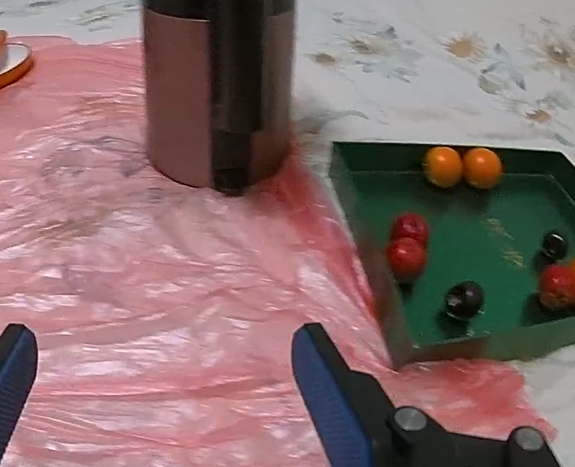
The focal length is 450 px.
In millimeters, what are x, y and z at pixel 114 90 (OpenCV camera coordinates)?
(-203, -173, 485)

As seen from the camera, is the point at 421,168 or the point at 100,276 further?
the point at 421,168

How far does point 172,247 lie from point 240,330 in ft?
0.318

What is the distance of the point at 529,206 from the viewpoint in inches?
16.16

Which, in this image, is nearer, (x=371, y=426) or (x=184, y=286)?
(x=371, y=426)

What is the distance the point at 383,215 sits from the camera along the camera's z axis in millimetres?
375

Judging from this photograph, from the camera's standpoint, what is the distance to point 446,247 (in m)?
0.352

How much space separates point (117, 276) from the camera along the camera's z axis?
0.933 feet

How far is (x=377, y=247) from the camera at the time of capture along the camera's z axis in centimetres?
30.0

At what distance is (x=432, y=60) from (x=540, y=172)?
0.277m

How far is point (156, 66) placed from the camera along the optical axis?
34.1cm

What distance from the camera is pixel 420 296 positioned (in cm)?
31.1

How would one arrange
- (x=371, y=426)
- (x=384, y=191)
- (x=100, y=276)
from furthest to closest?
(x=384, y=191) > (x=100, y=276) > (x=371, y=426)

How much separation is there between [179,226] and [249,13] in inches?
6.62

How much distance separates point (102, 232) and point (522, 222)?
0.379 meters

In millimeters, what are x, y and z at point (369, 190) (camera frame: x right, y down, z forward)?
(75, -37, 398)

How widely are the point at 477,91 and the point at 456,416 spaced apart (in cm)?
50.5

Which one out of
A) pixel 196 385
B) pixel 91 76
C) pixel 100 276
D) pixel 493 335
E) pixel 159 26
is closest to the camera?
pixel 196 385

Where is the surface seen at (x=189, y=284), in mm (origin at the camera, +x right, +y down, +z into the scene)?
(-63, 33, 284)

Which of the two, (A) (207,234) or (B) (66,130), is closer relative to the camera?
(A) (207,234)

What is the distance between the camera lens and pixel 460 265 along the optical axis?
0.339 meters

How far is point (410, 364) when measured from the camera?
248mm

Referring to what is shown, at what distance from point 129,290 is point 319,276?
12.8cm
